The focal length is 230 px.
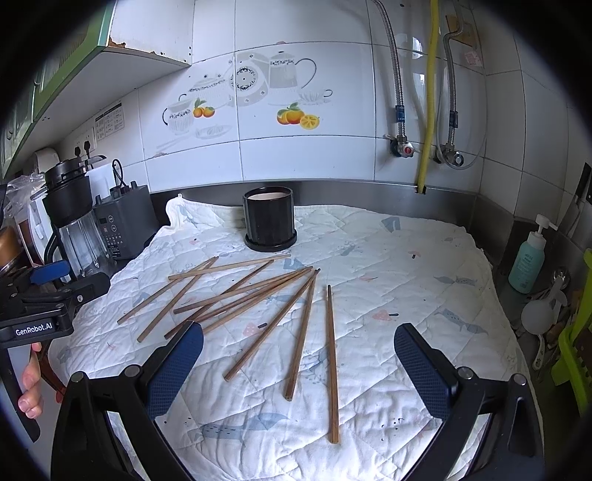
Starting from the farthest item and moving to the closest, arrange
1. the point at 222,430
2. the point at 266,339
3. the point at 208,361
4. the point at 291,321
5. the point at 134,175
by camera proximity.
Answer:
the point at 134,175 > the point at 291,321 > the point at 266,339 > the point at 208,361 > the point at 222,430

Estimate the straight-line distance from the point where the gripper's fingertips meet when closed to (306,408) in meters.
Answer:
0.130

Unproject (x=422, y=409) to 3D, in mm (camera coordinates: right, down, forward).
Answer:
(126, 156, 163)

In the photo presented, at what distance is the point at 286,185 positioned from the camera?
52.8cm

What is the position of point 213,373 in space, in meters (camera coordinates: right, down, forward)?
(-0.097, 0.136, 0.224)

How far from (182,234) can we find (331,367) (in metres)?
0.512

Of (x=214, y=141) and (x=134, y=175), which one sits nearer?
(x=214, y=141)

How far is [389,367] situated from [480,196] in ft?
1.775

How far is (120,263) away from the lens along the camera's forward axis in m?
0.451

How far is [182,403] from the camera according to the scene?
0.185 m

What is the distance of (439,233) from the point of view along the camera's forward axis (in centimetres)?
46.7

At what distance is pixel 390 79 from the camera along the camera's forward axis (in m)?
0.377

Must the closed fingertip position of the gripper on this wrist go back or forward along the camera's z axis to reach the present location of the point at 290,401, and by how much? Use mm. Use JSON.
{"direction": "forward", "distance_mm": 66}

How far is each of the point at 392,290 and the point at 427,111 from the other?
16.34 inches

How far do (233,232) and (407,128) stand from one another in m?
0.500

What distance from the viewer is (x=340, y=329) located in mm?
277

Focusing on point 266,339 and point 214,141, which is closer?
point 266,339

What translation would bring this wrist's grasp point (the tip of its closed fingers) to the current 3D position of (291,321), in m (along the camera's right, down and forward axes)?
(-0.009, 0.053, 0.168)

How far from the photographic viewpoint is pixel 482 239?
1.466ft

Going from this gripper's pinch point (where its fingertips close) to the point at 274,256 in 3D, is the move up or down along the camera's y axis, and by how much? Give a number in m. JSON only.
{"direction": "up", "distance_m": 0.034}

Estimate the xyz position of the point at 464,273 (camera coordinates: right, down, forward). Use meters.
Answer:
(0.320, 0.036, 0.346)

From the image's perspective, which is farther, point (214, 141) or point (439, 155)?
point (214, 141)

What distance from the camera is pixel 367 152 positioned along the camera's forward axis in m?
0.484

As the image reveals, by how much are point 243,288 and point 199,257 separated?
16.2 centimetres

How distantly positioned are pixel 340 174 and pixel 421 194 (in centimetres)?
21.2

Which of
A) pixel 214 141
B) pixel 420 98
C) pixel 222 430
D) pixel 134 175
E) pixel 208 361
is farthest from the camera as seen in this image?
pixel 134 175

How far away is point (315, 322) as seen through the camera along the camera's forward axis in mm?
292
